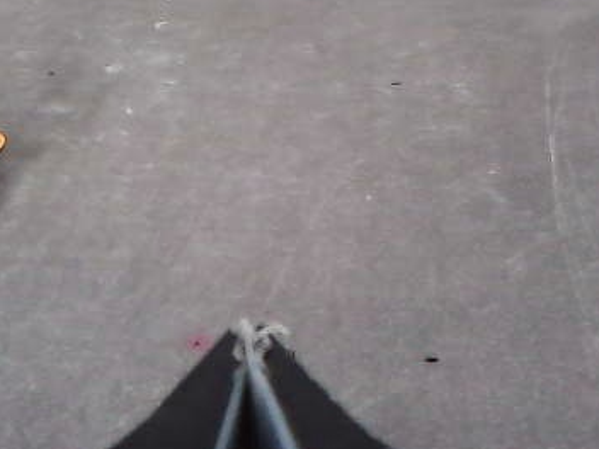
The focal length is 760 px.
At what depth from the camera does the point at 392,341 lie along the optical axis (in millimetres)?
300

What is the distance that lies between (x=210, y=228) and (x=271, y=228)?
0.029 m

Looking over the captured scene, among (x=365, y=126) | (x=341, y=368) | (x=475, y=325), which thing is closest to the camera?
(x=341, y=368)

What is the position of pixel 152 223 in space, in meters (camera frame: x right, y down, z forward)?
(-0.069, 0.000, 0.357)

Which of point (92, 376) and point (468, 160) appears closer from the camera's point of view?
point (92, 376)

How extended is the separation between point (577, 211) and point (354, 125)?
5.12 inches

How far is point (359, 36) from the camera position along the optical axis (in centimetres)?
54.8

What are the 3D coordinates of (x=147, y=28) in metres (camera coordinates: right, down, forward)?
(-0.111, -0.144, 0.552)

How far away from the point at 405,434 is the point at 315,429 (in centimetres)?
18.0

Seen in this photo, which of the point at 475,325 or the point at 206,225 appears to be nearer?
the point at 475,325

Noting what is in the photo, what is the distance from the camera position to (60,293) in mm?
315

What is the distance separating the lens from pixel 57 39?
20.88 inches

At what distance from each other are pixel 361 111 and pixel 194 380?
363 millimetres

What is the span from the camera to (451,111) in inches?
17.98

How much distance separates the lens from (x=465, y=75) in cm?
49.7

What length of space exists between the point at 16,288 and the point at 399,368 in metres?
0.160

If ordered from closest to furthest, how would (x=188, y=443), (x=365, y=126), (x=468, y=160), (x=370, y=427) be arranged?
(x=188, y=443) → (x=370, y=427) → (x=468, y=160) → (x=365, y=126)

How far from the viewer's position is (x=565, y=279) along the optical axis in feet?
1.095

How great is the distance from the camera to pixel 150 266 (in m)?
0.331

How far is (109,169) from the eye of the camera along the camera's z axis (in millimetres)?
394

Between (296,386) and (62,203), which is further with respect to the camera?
(62,203)

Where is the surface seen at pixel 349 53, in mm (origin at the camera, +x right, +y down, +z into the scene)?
(34, -118, 525)

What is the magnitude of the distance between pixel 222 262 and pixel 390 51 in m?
0.253
